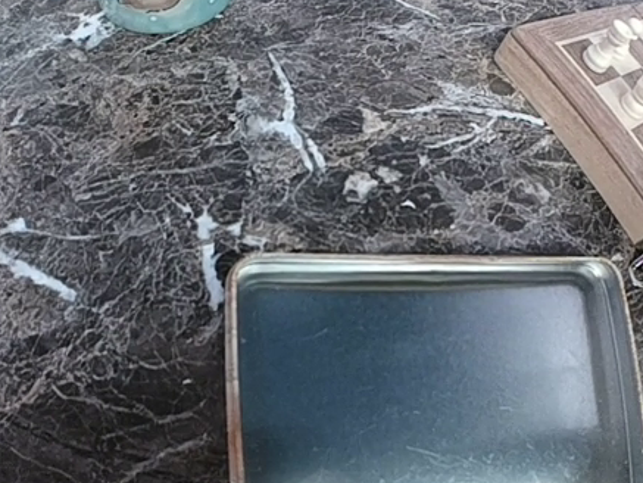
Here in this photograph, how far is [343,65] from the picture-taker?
0.241m

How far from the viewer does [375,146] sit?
224 millimetres

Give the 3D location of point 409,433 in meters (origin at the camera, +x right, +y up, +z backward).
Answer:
(0.032, -0.070, -0.173)

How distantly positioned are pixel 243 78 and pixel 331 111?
1.74 inches

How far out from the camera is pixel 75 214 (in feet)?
0.610

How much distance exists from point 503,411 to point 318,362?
7.6 cm

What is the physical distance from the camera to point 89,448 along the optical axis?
0.152 meters

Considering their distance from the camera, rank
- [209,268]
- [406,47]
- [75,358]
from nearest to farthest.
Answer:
[75,358] < [209,268] < [406,47]

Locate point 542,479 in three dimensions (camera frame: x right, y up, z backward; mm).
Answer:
(87, -94, -172)

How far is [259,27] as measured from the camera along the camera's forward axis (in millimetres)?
243

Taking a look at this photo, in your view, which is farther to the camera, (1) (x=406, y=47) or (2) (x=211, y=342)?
(1) (x=406, y=47)

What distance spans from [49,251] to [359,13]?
0.651 feet

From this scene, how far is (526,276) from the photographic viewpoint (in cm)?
20.8

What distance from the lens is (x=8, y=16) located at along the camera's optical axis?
0.726ft

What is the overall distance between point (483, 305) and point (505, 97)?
0.123m

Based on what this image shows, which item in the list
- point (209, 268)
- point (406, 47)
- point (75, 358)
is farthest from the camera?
point (406, 47)

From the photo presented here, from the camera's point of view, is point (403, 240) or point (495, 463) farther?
point (403, 240)

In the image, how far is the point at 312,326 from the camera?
18.4cm

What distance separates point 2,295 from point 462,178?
20.3 centimetres

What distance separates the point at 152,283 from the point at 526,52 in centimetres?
21.7

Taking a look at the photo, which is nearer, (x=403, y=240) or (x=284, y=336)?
(x=284, y=336)

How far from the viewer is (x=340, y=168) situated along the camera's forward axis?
0.216 meters

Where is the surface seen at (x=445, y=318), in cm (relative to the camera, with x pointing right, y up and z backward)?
(4.9, -3.0, -19.3)
